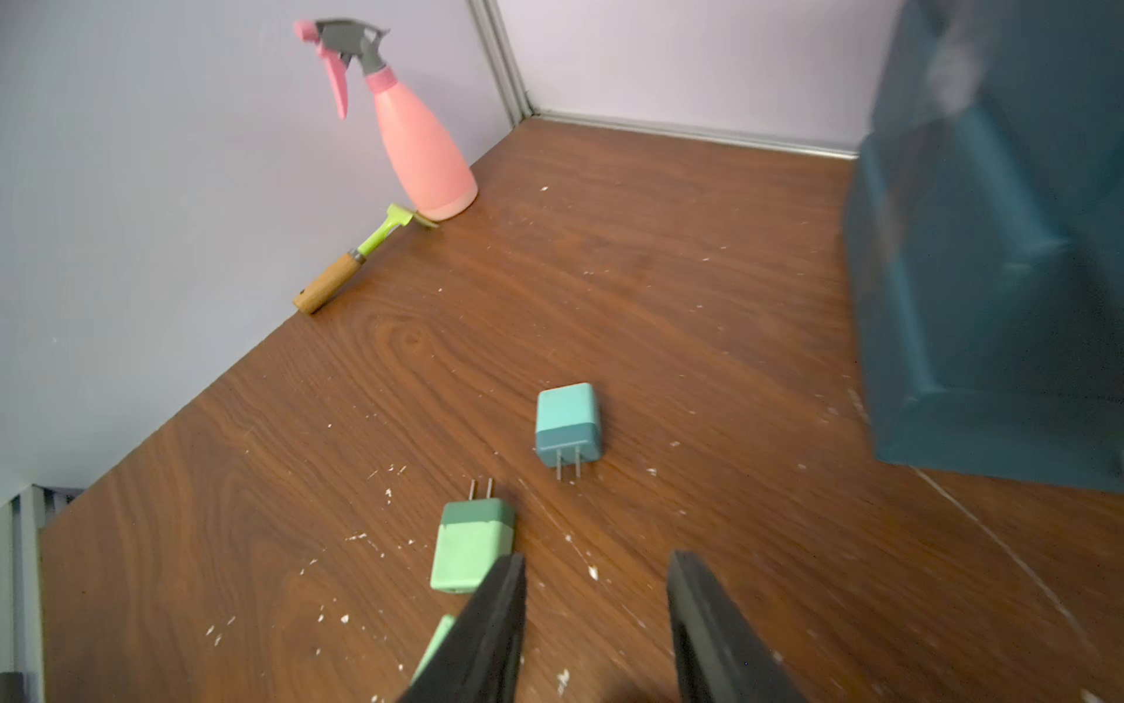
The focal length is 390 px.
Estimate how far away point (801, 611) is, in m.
0.195
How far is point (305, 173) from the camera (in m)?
0.467
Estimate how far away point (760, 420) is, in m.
0.257
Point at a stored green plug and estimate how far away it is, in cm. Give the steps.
Pixel: (477, 523)
Endpoints: (438, 531), (512, 542)
Size in pixels = √((512 - 438)² + (542 - 531)²) = 75 px
Actual size ≈ 4.5 cm
Distance = focal length · actual size / size in pixels = 390 · 4.5 / 75 = 23.4 cm
